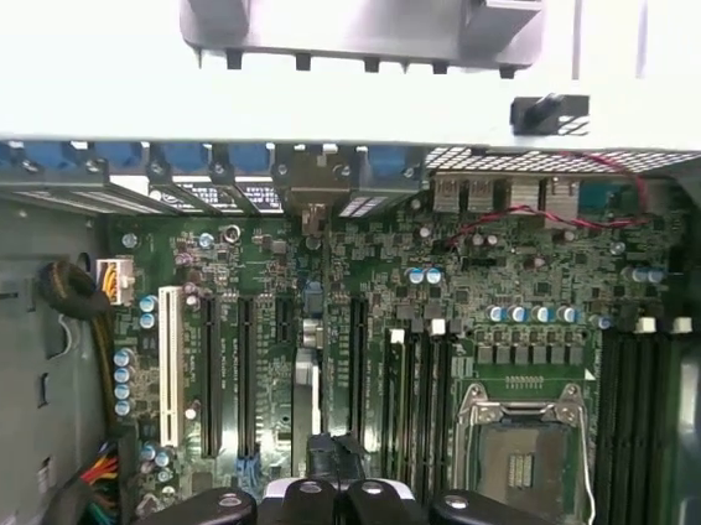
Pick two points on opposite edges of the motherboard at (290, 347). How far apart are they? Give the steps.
True size: about 27.5 cm
Opposite edges: (115, 341), (602, 360)
Apparent size = sqrt((602 - 115)^2 + (360 - 341)^2) = 487 px
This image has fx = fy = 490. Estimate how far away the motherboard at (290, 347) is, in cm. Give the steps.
Distance from the camera = focal length * true size / apparent size = 490 * 27.5 / 487 = 27.7 cm
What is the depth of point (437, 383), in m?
0.27
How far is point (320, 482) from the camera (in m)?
0.11
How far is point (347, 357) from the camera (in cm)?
27.1
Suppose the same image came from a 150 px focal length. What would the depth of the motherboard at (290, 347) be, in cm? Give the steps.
Distance from the camera = focal length * true size / apparent size = 150 * 27.5 / 487 = 8.5 cm
